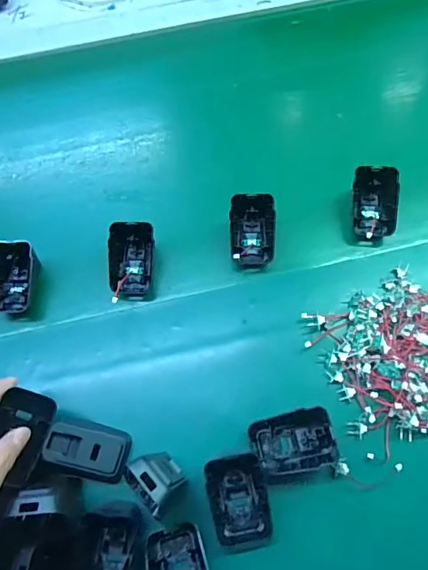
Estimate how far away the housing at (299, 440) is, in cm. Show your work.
Edges: (249, 446), (331, 424)
Real span ≈ 6.9 cm
Span in the image = sqrt((331 - 249)^2 + (446 - 424)^2) = 85 px
Focal length ≈ 440 px
Depth = focal length * real span / span in the image = 440 * 6.9 / 85 = 35.7 cm
